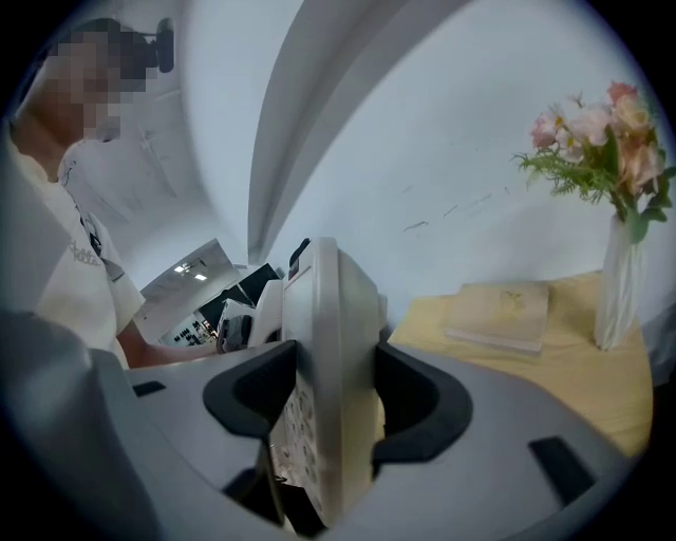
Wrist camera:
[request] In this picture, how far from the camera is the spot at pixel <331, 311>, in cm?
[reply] Around 8.0 centimetres
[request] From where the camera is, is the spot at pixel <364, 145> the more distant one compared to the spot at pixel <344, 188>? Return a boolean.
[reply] False
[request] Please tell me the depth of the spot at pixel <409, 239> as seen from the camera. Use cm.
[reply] Around 44.7 centimetres
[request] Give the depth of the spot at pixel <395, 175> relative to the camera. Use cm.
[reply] Around 36.4 centimetres
